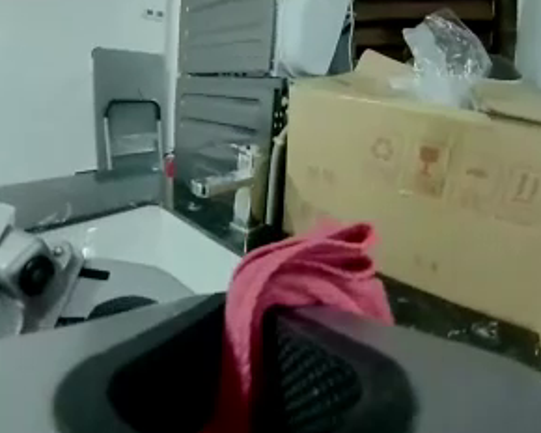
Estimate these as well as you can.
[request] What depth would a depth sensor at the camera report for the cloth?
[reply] 4.2 inches
